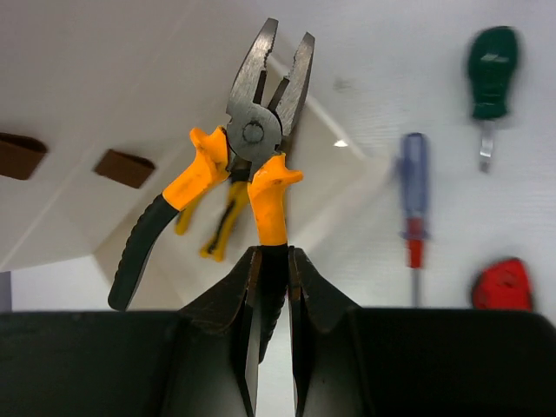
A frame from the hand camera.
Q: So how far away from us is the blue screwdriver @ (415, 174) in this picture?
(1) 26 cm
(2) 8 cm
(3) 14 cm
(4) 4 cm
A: (1)
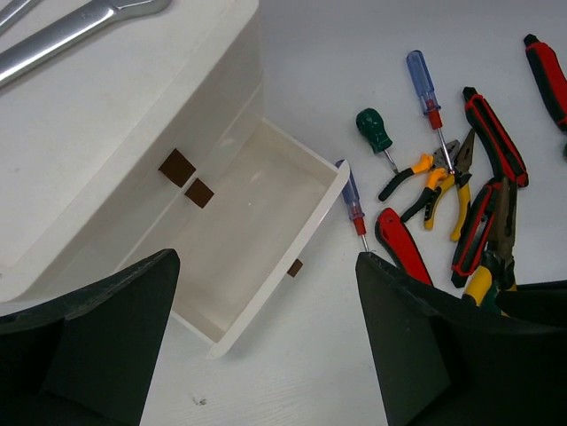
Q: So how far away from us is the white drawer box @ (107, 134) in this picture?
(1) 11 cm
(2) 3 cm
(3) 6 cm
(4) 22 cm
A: (4)
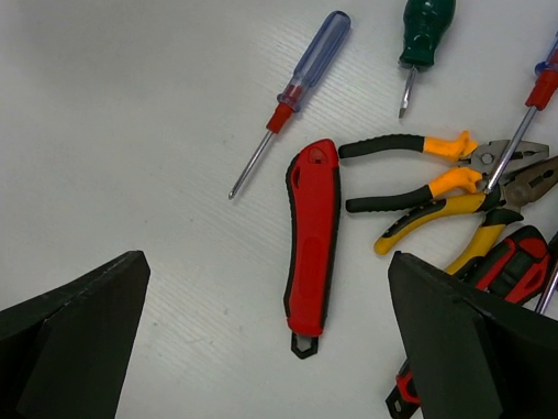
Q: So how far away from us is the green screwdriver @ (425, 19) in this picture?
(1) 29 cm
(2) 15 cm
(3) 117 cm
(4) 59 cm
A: (1)
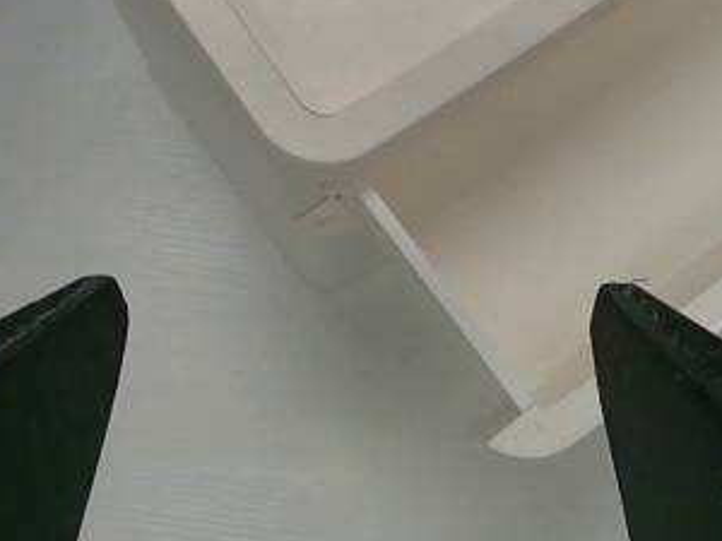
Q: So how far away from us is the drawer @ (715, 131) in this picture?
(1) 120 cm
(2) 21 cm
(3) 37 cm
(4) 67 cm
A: (3)
